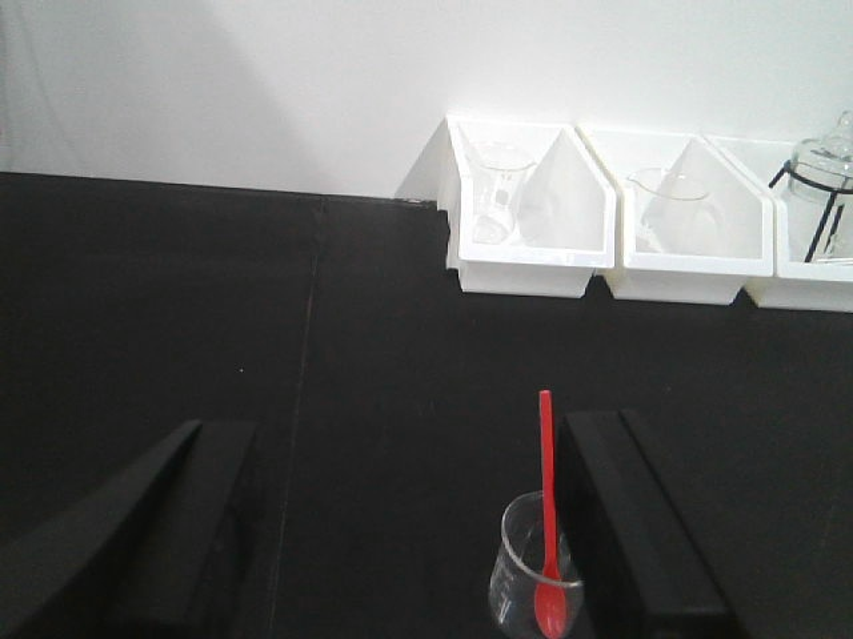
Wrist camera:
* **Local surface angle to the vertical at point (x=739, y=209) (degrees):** 17
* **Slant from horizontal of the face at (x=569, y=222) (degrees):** 77
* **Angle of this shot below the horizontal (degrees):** 37
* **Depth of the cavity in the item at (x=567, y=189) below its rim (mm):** 106
